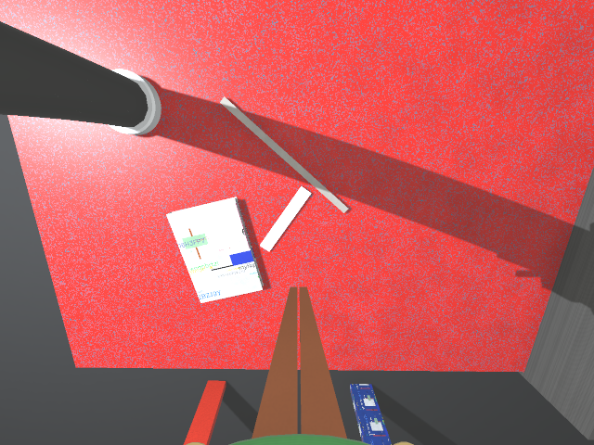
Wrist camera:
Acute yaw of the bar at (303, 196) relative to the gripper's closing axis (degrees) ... 55
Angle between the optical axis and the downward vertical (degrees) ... 16
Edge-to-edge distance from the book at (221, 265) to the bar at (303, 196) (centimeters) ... 1.5
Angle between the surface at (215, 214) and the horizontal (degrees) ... 0
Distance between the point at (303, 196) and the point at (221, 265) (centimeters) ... 19.3
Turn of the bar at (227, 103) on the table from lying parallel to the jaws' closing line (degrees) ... 42
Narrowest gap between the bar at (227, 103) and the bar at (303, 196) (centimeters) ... 1.2
